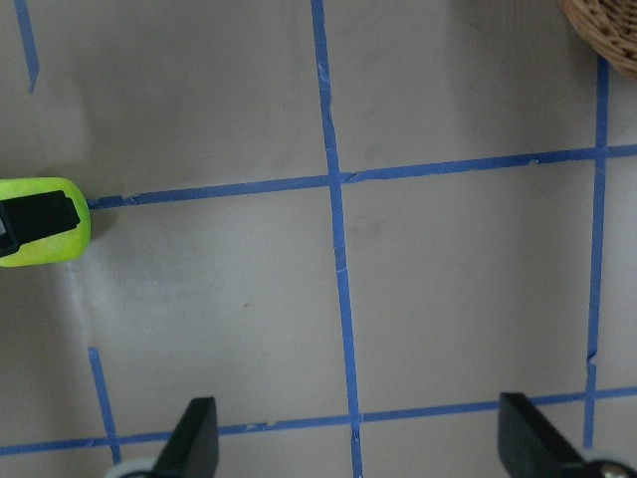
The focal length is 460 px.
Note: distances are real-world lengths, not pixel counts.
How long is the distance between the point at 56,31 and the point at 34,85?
49mm

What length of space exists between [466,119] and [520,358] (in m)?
0.236

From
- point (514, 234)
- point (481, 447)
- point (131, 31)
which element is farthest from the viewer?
point (481, 447)

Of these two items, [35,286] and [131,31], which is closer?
[131,31]

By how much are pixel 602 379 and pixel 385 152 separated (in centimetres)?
31.6

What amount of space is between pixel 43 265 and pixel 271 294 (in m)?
0.211

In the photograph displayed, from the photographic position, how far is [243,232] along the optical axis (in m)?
0.420

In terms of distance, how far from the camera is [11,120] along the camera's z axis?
396 mm

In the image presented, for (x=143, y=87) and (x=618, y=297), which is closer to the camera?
(x=143, y=87)

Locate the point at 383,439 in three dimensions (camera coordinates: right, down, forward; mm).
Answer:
(64, 204, 471)

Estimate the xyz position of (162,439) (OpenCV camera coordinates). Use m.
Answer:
(-0.160, 0.203, 0.468)

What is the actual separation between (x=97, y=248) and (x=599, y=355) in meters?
0.490

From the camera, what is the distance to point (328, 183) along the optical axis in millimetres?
411

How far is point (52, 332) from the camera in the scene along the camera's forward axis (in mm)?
440

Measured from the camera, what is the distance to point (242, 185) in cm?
41.0

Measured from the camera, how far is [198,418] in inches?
5.12

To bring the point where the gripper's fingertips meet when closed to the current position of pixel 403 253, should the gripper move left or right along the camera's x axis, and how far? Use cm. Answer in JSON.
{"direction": "right", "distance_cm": 6.5}

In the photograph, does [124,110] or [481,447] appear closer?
[124,110]

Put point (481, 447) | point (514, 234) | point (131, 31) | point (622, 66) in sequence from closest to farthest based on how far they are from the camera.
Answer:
point (622, 66)
point (131, 31)
point (514, 234)
point (481, 447)

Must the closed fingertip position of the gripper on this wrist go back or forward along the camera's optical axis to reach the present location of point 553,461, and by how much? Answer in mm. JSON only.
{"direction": "back", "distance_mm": 50}

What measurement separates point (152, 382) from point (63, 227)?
20.4 centimetres

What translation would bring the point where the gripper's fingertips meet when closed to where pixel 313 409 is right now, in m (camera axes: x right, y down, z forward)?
(-0.019, 0.113, 0.302)

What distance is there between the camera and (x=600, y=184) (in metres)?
0.414

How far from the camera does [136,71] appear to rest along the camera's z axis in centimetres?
38.7

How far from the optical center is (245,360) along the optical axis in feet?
1.475

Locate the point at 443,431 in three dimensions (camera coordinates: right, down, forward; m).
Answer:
(0.125, 0.196, 0.470)

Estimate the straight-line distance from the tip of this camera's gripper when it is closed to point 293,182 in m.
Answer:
0.275
